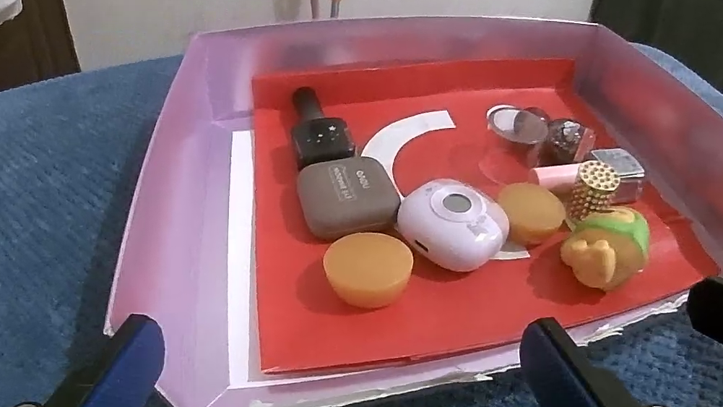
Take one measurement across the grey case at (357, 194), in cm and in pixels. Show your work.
True size ≈ 4.8 cm
Edges: (301, 207), (394, 186)
Apparent size = √((394 − 301)² + (207 − 186)²) = 95 px
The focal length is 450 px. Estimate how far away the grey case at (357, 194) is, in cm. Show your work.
Depth = focal length × true size / apparent size = 450 × 4.8 / 95 = 22.7 cm
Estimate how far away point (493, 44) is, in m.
0.303
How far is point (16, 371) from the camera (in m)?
0.157
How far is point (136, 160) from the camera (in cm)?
27.6
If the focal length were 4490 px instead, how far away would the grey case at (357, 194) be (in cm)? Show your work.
Depth = focal length × true size / apparent size = 4490 × 4.8 / 95 = 226.9 cm
